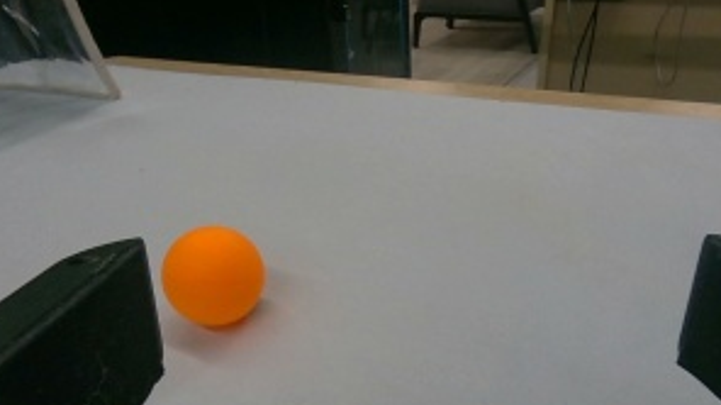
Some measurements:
1. width of the ball near (213, 274)? Roughly is fine.
~4 centimeters.
